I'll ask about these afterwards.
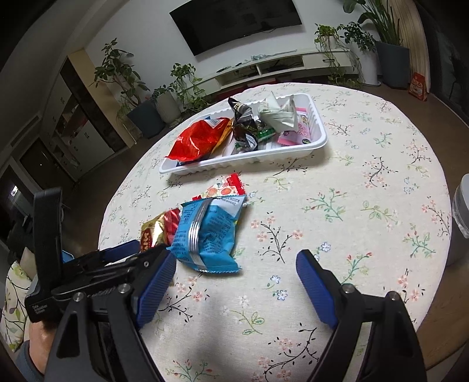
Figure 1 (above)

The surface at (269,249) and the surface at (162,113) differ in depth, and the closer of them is the surface at (269,249).
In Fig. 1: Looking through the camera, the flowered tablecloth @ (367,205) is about 0.15 m away.
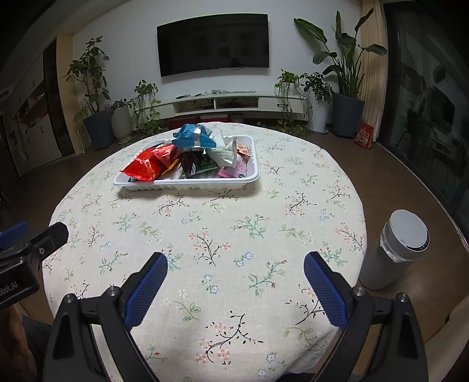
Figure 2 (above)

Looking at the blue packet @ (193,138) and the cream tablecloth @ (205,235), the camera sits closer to the cream tablecloth.
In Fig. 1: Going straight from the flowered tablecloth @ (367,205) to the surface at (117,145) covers 3.50 m.
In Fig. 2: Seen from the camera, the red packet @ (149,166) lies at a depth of 0.28 m.
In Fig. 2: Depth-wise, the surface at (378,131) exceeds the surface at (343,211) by 1.52 m.
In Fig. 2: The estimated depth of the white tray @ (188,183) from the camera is 0.27 m.
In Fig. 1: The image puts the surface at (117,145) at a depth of 2.62 m.
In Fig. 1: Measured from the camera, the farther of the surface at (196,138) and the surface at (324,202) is the surface at (196,138).
